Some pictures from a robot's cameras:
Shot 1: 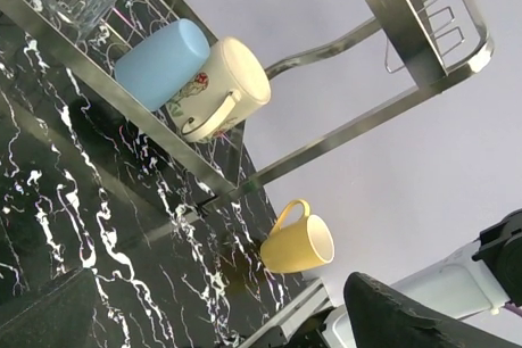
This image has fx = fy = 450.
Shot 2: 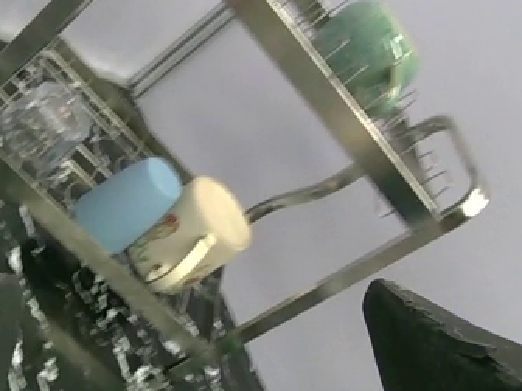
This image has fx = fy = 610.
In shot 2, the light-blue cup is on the left.
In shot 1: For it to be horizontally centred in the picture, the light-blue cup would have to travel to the right.
